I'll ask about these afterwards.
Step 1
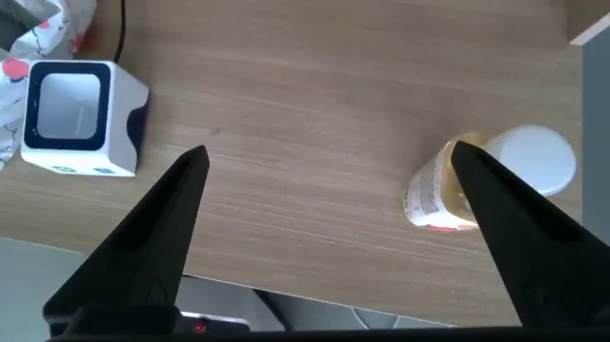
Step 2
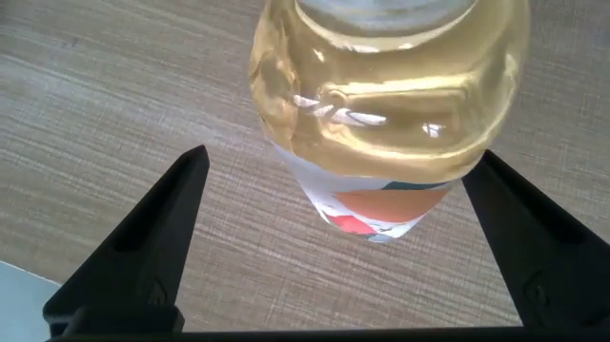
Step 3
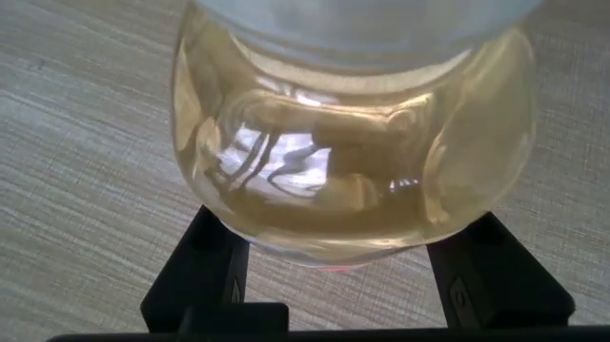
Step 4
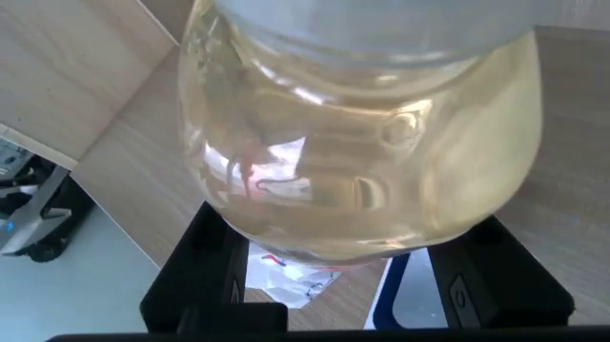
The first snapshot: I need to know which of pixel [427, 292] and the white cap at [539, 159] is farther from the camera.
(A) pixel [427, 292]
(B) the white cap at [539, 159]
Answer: A
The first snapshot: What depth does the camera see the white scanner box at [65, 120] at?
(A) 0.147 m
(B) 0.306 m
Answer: B
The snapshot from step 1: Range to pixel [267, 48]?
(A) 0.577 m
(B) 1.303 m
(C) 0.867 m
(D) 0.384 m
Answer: D
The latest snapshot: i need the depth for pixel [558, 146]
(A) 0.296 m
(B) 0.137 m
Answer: A
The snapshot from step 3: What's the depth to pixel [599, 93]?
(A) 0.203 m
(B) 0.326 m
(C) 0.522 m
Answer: A
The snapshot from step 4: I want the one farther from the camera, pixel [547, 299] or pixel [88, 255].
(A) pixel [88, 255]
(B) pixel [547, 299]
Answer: A
